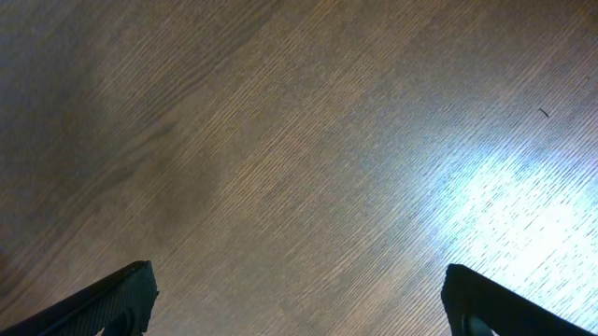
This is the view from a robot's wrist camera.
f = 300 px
**Question:** What movement along the gripper's own three axes takes its tips to the small dark fleck at column 544, row 112 (centimeters)?
**Answer:** Right by 20.2 cm; up by 1.0 cm; forward by 17.2 cm

